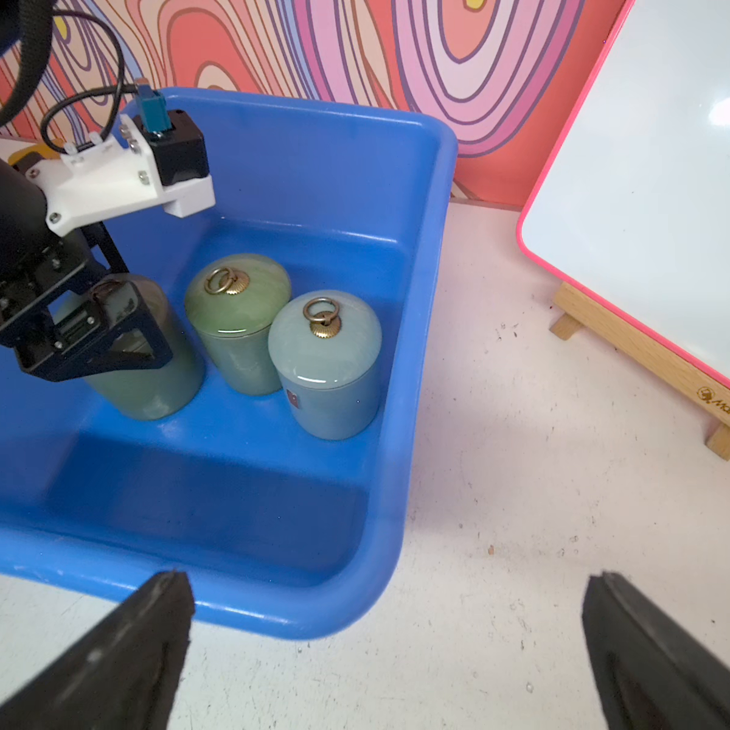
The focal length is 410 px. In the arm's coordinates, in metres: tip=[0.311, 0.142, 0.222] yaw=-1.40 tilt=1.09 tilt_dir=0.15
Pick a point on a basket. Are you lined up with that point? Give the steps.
Basket: at (418, 316)
Spot straight below the gripper: (388, 652)
Offset right in the picture ≈ 0.013 m
Offset up in the picture ≈ 0.159 m
Picture right, in the arm's axes = (cos(yaw), sin(yaw)) = (cos(-1.40), sin(-1.40)) = (0.170, -0.985)
Picture up, in the arm's axes = (-sin(yaw), cos(yaw)) = (0.985, 0.170)
Move = offset right × picture right + offset up × picture up = 0.013 × (0.170, -0.985) + 0.159 × (0.985, 0.170) = (0.159, 0.014) m
Goal = tip + move = (0.311, 0.142) + (0.159, 0.014) = (0.470, 0.156) m
Distance to move = √(0.159² + 0.014²) = 0.160 m
Lined up (within 0.02 m)? 0.160 ≥ 0.02, so no
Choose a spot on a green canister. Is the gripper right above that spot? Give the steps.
Green canister: at (242, 316)
Spot straight below the gripper: (388, 652)
Offset right in the picture ≈ -0.110 m
Offset up in the picture ≈ 0.184 m
Picture right, in the arm's axes = (cos(yaw), sin(yaw)) = (cos(-1.40), sin(-1.40)) = (0.170, -0.985)
Picture up, in the arm's axes = (-sin(yaw), cos(yaw)) = (0.985, 0.170)
Move = offset right × picture right + offset up × picture up = -0.110 × (0.170, -0.985) + 0.184 × (0.985, 0.170) = (0.163, 0.140) m
Goal = tip + move = (0.311, 0.142) + (0.163, 0.140) = (0.474, 0.282) m
Distance to move = √(0.163² + 0.140²) = 0.215 m
Lined up (within 0.02 m)? 0.215 ≥ 0.02, so no
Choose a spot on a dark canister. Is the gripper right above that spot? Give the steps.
Dark canister: at (153, 385)
Spot straight below the gripper: (388, 652)
Offset right in the picture ≈ -0.187 m
Offset up in the picture ≈ 0.159 m
Picture right, in the arm's axes = (cos(yaw), sin(yaw)) = (cos(-1.40), sin(-1.40)) = (0.170, -0.985)
Picture up, in the arm's axes = (-sin(yaw), cos(yaw)) = (0.985, 0.170)
Move = offset right × picture right + offset up × picture up = -0.187 × (0.170, -0.985) + 0.159 × (0.985, 0.170) = (0.125, 0.211) m
Goal = tip + move = (0.311, 0.142) + (0.125, 0.211) = (0.436, 0.353) m
Distance to move = √(0.125² + 0.211²) = 0.245 m
Lined up (within 0.02 m)? 0.245 ≥ 0.02, so no
